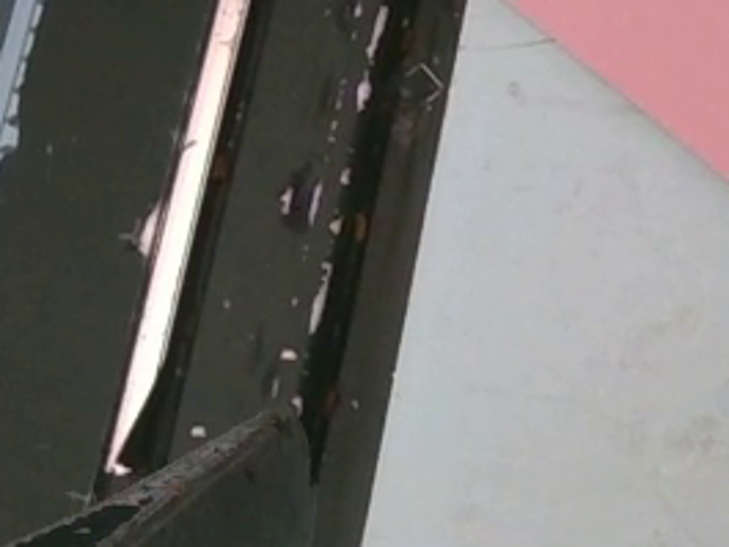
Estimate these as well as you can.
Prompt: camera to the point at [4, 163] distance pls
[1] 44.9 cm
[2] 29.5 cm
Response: 1

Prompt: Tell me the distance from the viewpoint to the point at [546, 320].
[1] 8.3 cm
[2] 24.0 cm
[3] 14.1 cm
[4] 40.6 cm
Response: 4

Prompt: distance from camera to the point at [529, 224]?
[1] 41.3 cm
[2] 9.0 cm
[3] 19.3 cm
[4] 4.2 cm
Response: 1

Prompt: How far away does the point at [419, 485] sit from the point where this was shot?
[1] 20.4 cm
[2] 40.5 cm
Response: 2

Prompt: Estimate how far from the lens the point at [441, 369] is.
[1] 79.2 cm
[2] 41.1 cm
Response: 2

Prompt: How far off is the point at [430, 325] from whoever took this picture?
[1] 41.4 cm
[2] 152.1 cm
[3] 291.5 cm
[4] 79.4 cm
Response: 1

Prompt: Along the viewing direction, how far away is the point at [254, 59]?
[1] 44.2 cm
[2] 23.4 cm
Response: 1

